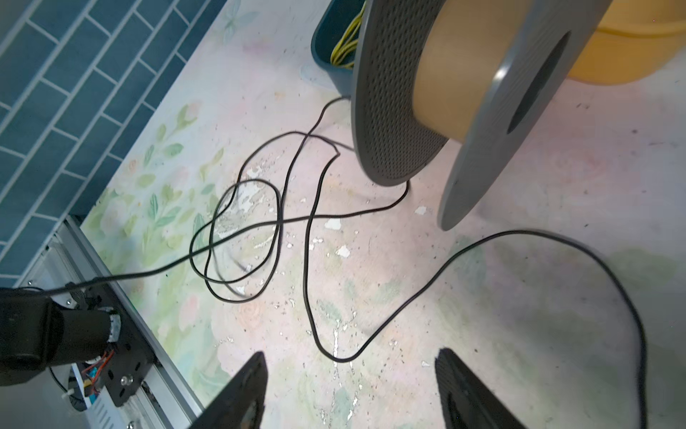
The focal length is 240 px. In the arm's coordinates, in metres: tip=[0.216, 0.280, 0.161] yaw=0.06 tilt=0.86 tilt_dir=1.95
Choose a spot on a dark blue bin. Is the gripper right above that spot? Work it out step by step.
Dark blue bin: at (325, 38)
Where the gripper would land: (402, 334)
Offset right in the picture ≈ -0.058 m
Offset up in the picture ≈ 0.318 m
Picture right, in the arm's axes = (cos(yaw), sin(yaw)) = (cos(0.06), sin(0.06)) = (0.998, 0.060)
Picture up, in the arm's axes = (-sin(yaw), cos(yaw)) = (-0.060, 0.998)
Move = offset right × picture right + offset up × picture up = -0.058 × (0.998, 0.060) + 0.318 × (-0.060, 0.998) = (-0.077, 0.314) m
Goal = tip + move = (0.216, 0.280) + (-0.077, 0.314) = (0.139, 0.594) m
Length of the move = √((-0.077)² + 0.314²) = 0.323 m
Lined up (within 0.02 m)? 0.323 ≥ 0.02, so no
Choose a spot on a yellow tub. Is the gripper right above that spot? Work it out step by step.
Yellow tub: at (625, 55)
Where the gripper would land: (402, 334)
Offset right in the picture ≈ 0.207 m
Offset up in the picture ≈ 0.207 m
Picture right, in the arm's axes = (cos(yaw), sin(yaw)) = (cos(0.06), sin(0.06)) = (0.998, 0.060)
Picture up, in the arm's axes = (-sin(yaw), cos(yaw)) = (-0.060, 0.998)
Move = offset right × picture right + offset up × picture up = 0.207 × (0.998, 0.060) + 0.207 × (-0.060, 0.998) = (0.194, 0.219) m
Goal = tip + move = (0.216, 0.280) + (0.194, 0.219) = (0.410, 0.499) m
Length of the move = √(0.194² + 0.219²) = 0.293 m
Lined up (within 0.02 m)? 0.293 ≥ 0.02, so no
